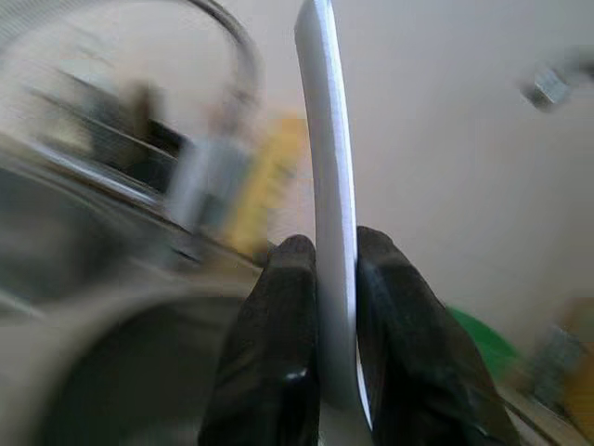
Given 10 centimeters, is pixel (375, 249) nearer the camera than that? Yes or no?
Yes.

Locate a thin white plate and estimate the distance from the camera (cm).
(326, 111), 7.6 centimeters

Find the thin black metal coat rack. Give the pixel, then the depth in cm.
There isn't a thin black metal coat rack in this view.

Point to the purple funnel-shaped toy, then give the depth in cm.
I don't see any purple funnel-shaped toy in this image.

